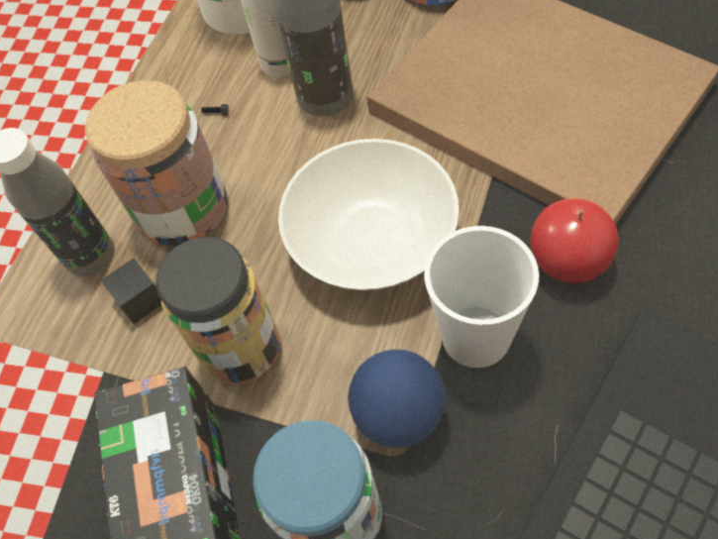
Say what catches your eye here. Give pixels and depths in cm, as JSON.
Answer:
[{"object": "box", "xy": [545, 94], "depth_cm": 66.7}, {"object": "ball", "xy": [396, 398], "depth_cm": 49.4}, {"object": "jar", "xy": [156, 161], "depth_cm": 55.7}, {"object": "bottle", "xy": [50, 203], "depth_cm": 56.1}]

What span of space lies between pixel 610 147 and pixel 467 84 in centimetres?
13.6

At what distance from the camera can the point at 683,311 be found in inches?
22.67

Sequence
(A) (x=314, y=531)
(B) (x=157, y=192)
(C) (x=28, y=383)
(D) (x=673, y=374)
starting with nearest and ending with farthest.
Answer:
(A) (x=314, y=531) → (D) (x=673, y=374) → (B) (x=157, y=192) → (C) (x=28, y=383)

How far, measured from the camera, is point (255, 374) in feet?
1.867

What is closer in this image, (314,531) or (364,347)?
(314,531)

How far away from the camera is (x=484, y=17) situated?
2.364ft

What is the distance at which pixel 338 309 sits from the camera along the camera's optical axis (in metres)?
0.604

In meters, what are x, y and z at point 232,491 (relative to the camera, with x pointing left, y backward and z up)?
(0.089, -0.541, -0.156)

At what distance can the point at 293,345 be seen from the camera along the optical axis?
0.592 m

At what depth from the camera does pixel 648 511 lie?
49.5 centimetres

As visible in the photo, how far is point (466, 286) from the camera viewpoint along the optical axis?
1.858ft

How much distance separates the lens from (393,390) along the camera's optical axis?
0.496 m

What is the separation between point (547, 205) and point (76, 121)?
1667 millimetres

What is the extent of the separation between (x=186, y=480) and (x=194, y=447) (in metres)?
0.020

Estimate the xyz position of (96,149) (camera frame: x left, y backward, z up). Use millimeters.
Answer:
(188, -554, 86)

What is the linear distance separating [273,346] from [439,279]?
0.134 meters

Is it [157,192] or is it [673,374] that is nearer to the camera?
[673,374]
